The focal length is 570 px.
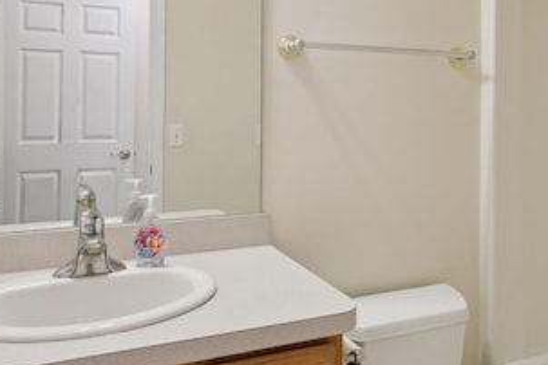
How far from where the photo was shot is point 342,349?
1184mm

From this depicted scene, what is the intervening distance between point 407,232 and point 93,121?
100 centimetres

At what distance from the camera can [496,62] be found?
1.81 m

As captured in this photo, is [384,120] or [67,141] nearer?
[67,141]

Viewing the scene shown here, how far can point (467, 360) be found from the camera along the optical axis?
1947 mm

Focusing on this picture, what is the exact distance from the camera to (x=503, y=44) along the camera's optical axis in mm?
1809

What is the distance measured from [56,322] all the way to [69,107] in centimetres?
52

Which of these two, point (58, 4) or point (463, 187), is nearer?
point (58, 4)

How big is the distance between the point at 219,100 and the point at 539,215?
3.95ft

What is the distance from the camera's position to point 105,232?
147 cm

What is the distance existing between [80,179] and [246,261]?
0.47 meters

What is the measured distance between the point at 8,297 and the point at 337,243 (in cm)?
89

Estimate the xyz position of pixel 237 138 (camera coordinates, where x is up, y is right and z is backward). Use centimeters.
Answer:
(13, -10, -158)

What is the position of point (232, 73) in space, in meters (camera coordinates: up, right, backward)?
(0.31, -0.11, -1.56)

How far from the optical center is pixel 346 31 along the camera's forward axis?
1.65 m

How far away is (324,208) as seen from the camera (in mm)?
1702

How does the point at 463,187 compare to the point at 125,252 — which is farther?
the point at 463,187

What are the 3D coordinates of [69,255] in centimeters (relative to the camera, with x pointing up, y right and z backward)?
(-17, -49, -145)

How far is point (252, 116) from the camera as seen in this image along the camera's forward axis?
1.58 metres

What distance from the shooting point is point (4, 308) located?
4.01 ft

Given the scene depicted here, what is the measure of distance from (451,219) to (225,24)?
38.6 inches
